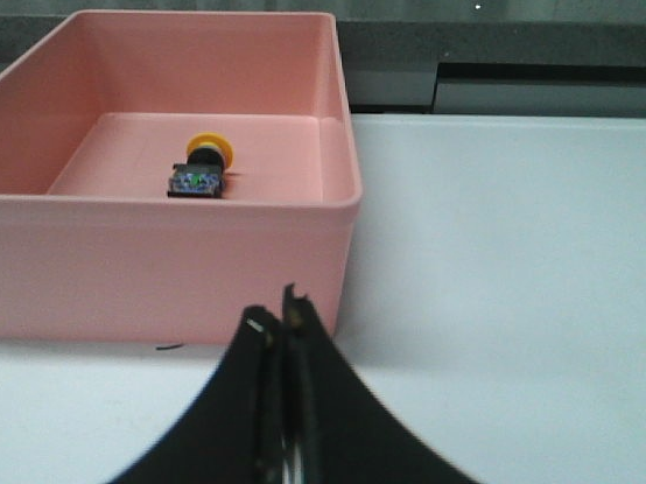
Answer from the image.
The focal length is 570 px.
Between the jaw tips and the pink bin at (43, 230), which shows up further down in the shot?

the jaw tips

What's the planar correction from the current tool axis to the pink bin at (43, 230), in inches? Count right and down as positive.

[-4.4, 1.8]

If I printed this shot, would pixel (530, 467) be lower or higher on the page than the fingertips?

lower

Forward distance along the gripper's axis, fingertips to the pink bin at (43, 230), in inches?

6.1

